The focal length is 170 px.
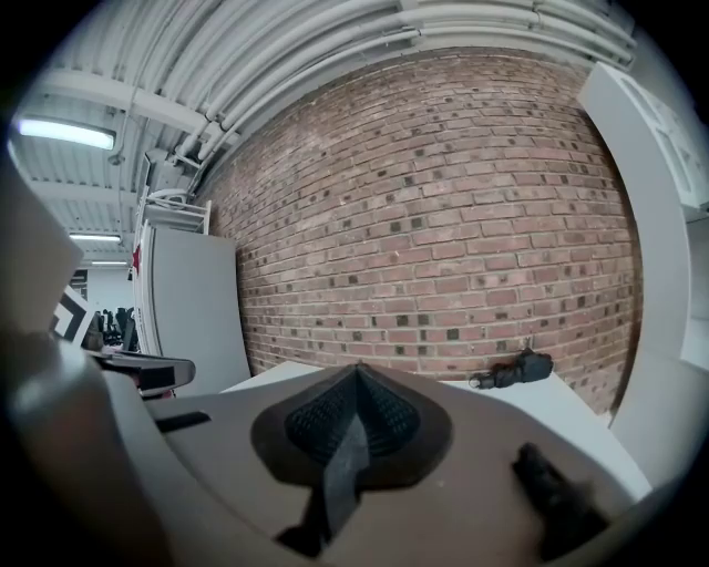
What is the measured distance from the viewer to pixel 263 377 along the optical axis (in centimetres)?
65.9

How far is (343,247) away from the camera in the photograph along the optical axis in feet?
2.264

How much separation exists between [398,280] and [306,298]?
0.440m

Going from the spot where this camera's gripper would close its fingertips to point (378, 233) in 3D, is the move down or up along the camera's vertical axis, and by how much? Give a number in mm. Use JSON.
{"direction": "up", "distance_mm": 246}

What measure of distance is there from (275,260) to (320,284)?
1.107ft

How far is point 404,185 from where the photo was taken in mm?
581

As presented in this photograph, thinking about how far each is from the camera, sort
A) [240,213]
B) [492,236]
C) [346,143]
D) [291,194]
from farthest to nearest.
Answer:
1. [240,213]
2. [291,194]
3. [346,143]
4. [492,236]

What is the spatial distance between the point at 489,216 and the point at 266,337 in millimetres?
1241

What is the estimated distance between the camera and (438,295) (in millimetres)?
551

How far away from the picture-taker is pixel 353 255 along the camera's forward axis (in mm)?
673

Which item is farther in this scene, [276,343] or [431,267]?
[276,343]

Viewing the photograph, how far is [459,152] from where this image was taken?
48.8 centimetres

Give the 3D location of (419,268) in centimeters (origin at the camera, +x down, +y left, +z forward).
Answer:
(-5.1, -21.7, 57.5)

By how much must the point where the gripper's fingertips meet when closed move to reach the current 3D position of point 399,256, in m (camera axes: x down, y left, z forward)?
(-0.150, -0.158, 0.494)

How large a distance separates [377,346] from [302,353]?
40.9 centimetres

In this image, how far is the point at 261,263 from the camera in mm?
913

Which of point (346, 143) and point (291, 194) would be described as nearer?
point (346, 143)

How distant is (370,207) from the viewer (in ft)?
2.095

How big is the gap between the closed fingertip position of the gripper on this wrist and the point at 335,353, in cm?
68.1

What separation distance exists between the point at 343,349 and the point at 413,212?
24.76 inches

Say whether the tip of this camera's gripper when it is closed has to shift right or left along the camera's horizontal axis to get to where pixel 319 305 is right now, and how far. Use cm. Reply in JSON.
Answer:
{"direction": "left", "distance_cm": 16.9}

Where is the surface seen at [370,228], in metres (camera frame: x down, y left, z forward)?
(-0.214, -0.049, 0.642)

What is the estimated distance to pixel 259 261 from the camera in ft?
3.025

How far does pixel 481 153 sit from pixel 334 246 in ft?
2.336

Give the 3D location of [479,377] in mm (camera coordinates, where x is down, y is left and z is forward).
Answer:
(309, -395, 434)

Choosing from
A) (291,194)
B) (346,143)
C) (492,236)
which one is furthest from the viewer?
(291,194)
